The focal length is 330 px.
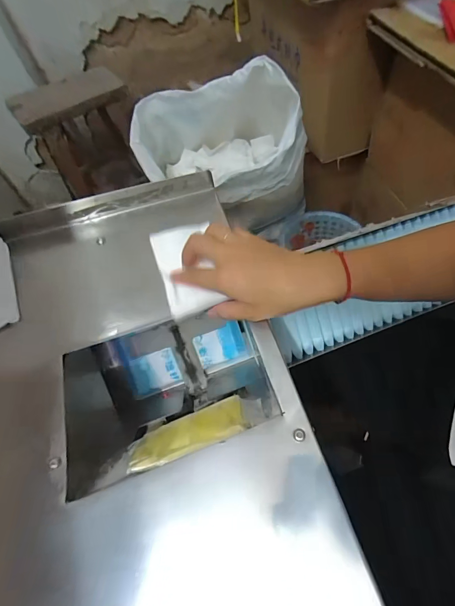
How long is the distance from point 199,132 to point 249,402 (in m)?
0.759

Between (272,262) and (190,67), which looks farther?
(190,67)

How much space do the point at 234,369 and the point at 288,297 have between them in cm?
21.1

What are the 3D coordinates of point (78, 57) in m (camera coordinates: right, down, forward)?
(-0.516, -0.906, 1.277)

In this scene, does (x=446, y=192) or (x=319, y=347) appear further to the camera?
(x=446, y=192)

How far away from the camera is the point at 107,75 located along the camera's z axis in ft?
3.642

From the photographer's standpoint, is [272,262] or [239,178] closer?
[272,262]

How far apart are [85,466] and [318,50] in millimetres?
903

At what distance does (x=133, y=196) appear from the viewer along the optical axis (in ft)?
1.397

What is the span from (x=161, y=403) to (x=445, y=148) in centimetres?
77.0

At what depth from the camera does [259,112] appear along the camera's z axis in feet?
2.675

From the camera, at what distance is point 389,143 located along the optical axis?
77.8 centimetres

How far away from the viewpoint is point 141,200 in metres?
0.432

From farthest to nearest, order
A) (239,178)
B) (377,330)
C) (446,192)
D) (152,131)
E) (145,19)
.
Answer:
(145,19), (152,131), (446,192), (239,178), (377,330)

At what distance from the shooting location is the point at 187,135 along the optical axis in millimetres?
872

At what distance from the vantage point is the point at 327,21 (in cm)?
62.4

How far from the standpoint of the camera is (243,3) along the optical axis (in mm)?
1158

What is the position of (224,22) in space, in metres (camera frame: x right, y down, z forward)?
(0.009, -1.097, 1.247)

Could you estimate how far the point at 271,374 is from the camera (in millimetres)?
302

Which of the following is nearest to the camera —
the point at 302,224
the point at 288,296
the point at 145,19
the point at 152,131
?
the point at 288,296

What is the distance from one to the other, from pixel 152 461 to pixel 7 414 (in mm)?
275

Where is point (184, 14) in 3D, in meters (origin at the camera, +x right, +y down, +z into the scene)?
(-0.139, -1.078, 1.215)

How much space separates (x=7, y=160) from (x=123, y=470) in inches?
57.66
